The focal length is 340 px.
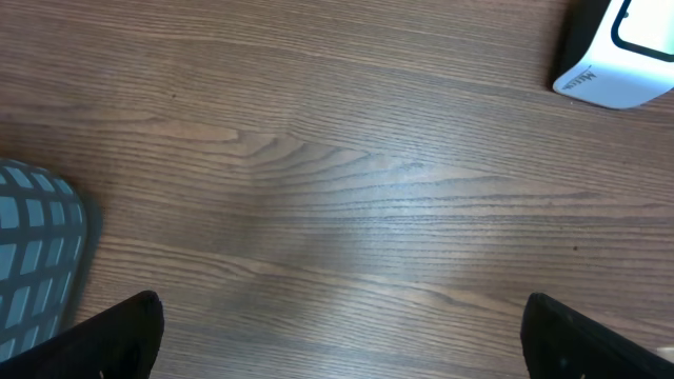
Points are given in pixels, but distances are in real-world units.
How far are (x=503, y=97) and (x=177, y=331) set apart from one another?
404mm

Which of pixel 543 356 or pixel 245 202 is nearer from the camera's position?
pixel 543 356

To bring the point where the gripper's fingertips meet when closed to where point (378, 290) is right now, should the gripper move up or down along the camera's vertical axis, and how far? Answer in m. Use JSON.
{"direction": "down", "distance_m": 0.065}

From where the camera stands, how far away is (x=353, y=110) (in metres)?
0.348

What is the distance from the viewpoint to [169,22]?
1.132 ft

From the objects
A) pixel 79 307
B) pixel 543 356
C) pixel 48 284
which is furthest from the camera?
pixel 79 307

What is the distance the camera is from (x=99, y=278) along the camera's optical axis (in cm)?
32.7

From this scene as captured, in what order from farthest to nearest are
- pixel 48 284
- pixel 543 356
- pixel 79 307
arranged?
1. pixel 79 307
2. pixel 48 284
3. pixel 543 356

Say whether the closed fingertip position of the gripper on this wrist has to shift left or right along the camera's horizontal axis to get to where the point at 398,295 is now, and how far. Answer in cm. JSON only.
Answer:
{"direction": "right", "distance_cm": 6.0}

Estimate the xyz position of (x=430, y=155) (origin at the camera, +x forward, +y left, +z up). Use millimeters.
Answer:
(349, -93, 36)

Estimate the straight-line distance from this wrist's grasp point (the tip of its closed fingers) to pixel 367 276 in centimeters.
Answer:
25.1

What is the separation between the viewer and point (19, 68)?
13.20 inches

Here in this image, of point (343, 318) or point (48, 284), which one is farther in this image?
point (343, 318)

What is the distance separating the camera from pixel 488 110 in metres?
0.355

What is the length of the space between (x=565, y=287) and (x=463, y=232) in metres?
0.120

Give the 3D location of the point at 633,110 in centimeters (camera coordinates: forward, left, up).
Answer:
(36.2, -31.5, 8.7)

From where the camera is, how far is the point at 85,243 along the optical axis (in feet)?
0.975

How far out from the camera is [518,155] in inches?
13.91

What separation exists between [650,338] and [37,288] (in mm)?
554

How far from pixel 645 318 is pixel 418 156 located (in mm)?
288

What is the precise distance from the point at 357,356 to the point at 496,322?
0.144 meters

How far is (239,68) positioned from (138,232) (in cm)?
19.0

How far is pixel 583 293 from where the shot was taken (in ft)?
1.143

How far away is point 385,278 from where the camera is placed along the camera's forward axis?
0.340 m

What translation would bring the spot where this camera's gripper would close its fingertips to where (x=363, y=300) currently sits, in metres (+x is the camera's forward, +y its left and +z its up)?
(0.243, -0.025, -0.075)

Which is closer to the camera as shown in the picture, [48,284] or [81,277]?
[48,284]

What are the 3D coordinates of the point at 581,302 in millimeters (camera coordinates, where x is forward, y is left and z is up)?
(348, -249, -115)
